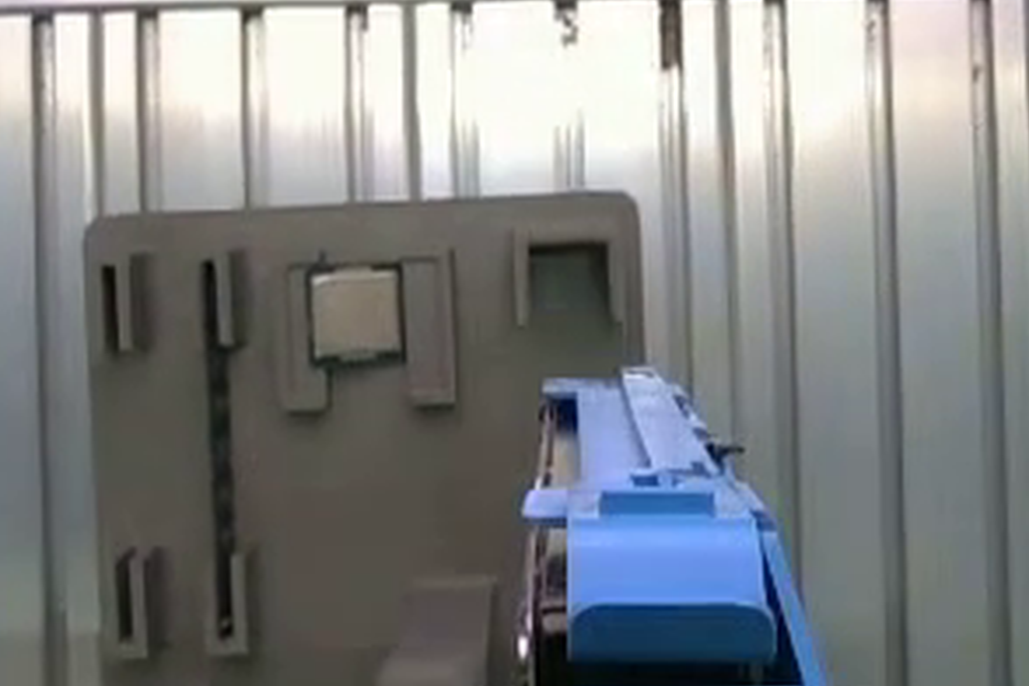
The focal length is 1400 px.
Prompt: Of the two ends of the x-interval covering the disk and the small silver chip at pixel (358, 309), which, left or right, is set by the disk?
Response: Right

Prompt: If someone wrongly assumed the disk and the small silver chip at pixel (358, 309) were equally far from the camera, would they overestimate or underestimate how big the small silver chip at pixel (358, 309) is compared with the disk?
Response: Underestimate

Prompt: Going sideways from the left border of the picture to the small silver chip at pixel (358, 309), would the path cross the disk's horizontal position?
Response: No

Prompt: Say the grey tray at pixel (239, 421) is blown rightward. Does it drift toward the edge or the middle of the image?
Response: The middle

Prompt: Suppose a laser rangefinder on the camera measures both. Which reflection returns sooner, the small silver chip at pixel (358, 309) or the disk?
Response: The disk

